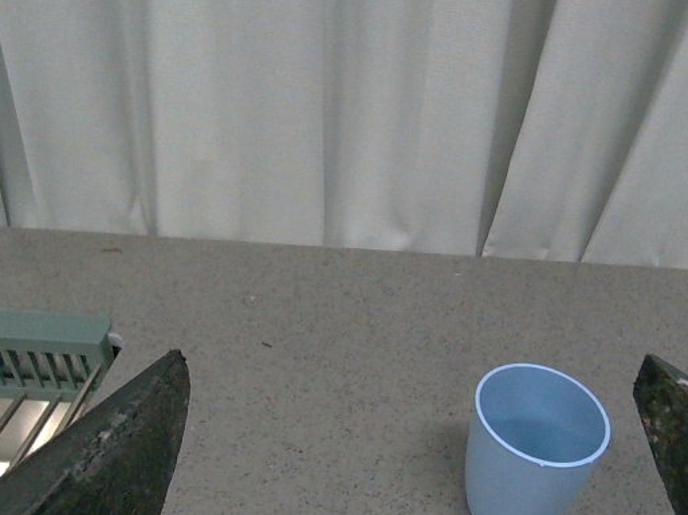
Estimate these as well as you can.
Euclidean distance to the blue cup from fingertips:
0.307 m
